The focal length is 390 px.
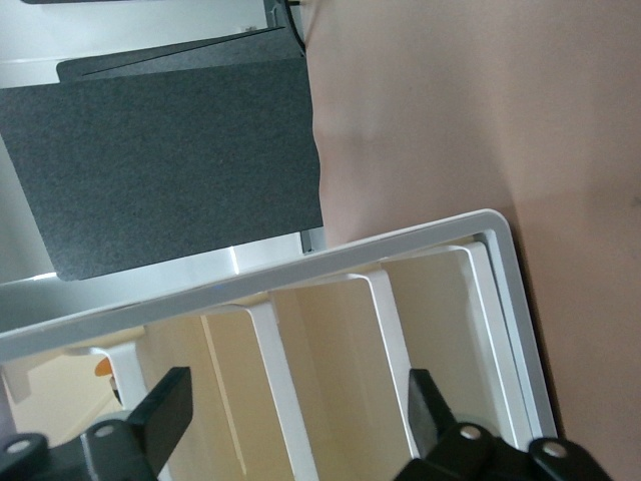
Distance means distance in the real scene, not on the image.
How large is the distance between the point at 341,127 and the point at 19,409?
412 millimetres

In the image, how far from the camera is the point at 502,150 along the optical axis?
0.23m

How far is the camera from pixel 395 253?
0.703ft

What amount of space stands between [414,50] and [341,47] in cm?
16.2

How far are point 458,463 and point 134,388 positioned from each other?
149 mm

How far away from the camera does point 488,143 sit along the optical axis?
241mm

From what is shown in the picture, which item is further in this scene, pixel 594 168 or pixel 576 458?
pixel 594 168

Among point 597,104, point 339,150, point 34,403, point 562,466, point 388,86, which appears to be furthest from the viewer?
point 339,150

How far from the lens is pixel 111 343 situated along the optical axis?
0.18m

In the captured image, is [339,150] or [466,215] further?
[339,150]

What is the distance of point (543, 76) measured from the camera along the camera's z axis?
193mm

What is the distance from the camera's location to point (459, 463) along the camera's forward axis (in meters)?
0.09

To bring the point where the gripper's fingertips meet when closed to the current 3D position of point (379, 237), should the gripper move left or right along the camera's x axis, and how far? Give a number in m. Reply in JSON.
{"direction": "right", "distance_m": 0.041}

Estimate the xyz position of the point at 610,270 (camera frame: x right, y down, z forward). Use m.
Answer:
(0.135, 0.012, 0.181)

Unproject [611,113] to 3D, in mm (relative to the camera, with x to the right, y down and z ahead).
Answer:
(123, -56, 165)

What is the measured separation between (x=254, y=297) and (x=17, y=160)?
2.66 m

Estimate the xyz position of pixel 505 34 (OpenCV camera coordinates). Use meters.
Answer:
(0.099, -0.115, 0.210)

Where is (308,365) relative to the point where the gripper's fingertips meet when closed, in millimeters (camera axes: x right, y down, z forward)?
(1, 13, 78)

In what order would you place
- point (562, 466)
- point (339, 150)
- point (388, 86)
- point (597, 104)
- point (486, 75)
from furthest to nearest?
point (339, 150)
point (388, 86)
point (486, 75)
point (597, 104)
point (562, 466)

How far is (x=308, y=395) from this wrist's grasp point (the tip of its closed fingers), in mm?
65

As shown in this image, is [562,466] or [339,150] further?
[339,150]

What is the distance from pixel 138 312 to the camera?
18.4 cm

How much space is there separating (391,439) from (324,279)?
11.1 centimetres

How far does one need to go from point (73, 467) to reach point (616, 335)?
0.734ft

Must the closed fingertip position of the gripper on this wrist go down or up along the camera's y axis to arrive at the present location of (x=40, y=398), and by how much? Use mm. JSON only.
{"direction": "down", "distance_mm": 22}

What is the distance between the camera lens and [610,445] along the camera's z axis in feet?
0.67

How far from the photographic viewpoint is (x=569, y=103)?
182 mm
